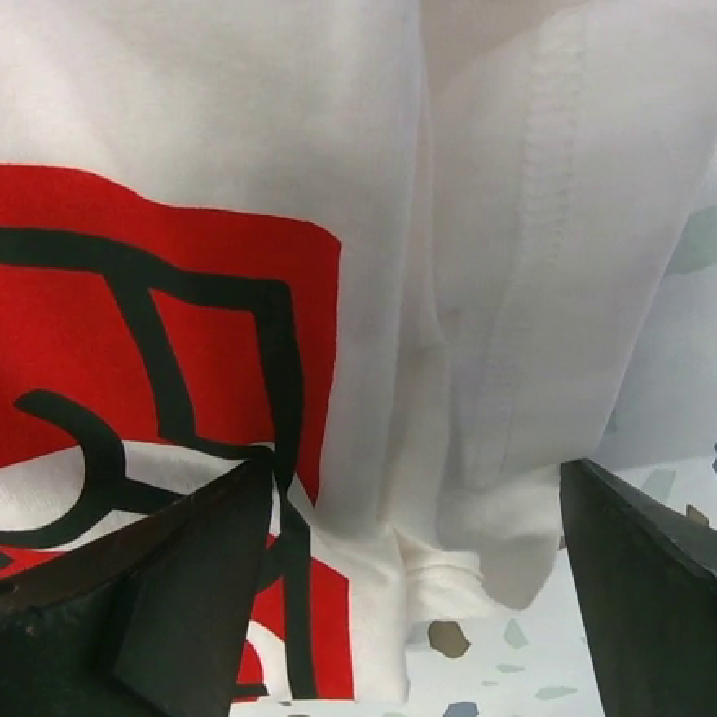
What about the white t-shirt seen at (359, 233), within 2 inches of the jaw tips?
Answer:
no
